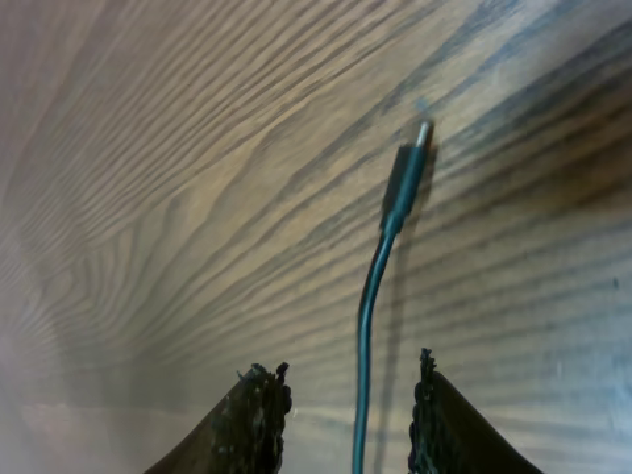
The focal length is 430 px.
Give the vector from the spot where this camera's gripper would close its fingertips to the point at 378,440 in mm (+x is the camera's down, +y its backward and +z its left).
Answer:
(54, -89, -19)

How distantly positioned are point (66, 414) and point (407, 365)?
1.593 ft

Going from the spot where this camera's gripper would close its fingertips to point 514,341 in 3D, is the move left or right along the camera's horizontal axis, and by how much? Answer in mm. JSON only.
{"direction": "right", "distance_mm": 53}

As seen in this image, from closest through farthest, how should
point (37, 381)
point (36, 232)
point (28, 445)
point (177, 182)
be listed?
point (177, 182) < point (36, 232) < point (37, 381) < point (28, 445)

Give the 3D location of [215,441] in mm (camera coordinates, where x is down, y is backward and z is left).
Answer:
(29, -63, 14)

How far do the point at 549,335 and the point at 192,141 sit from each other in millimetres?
162

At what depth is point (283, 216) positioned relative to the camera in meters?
0.175

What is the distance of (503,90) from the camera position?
0.353 feet

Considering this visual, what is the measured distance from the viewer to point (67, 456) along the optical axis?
56.8 centimetres

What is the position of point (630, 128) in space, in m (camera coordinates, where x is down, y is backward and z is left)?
(-0.025, -0.092, -0.073)

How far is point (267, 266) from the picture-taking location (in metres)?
0.191

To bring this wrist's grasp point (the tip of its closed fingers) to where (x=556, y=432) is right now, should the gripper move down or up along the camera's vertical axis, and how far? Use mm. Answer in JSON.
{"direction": "down", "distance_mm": 28}

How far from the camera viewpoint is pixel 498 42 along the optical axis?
10.5 centimetres

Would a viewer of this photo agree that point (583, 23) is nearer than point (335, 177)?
Yes

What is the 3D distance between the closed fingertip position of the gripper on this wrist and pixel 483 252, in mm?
60

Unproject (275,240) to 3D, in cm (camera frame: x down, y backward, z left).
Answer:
(0.1, -18.2, 1.6)

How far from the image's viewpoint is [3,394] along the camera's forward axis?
0.692m

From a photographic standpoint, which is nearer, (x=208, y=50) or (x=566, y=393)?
(x=566, y=393)

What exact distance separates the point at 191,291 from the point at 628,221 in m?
0.204

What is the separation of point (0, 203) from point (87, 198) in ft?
0.557

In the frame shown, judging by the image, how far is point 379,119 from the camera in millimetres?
133

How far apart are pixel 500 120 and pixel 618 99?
27 mm

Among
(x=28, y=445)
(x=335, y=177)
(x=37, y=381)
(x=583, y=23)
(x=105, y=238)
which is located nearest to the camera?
(x=583, y=23)

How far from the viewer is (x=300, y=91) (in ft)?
0.490

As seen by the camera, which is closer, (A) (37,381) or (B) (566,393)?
(B) (566,393)

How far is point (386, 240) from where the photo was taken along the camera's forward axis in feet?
0.436

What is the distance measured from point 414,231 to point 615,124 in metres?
0.064
